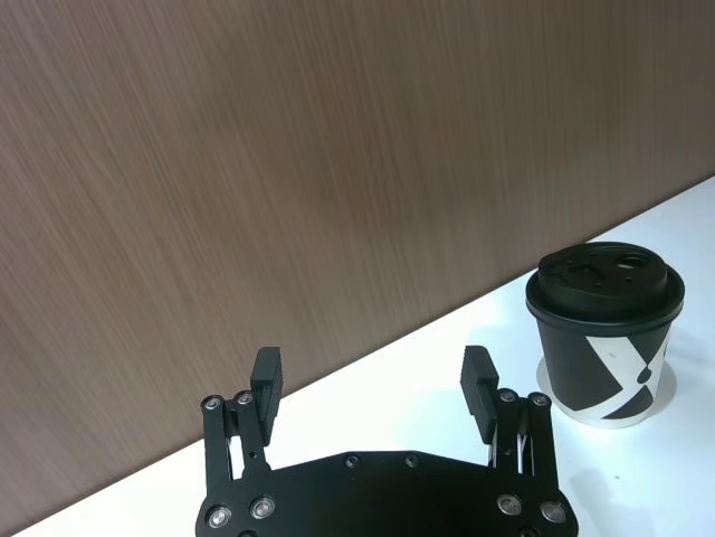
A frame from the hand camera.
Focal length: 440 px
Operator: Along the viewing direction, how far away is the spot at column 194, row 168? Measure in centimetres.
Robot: 33.0 cm.
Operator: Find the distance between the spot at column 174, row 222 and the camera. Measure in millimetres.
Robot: 336 mm.
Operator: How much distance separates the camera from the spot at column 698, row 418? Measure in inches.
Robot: 11.2 in.
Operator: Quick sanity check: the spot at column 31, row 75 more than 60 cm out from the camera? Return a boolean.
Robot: False
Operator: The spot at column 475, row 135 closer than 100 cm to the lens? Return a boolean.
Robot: True
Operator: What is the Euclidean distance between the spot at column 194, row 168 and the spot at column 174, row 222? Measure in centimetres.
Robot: 4.4 cm.
